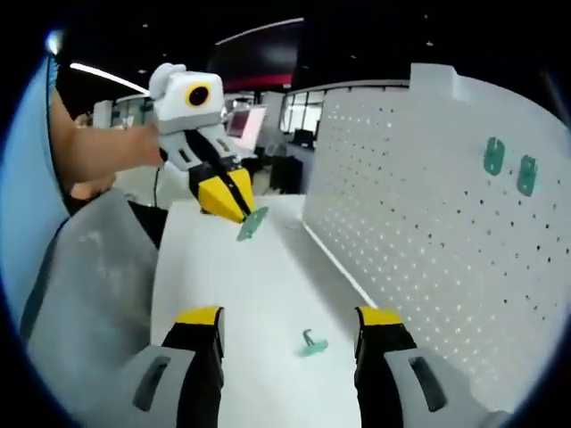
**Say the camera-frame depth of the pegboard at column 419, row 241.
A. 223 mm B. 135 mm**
A

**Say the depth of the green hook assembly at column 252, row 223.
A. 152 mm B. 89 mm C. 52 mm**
A

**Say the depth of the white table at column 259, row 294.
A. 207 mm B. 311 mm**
B

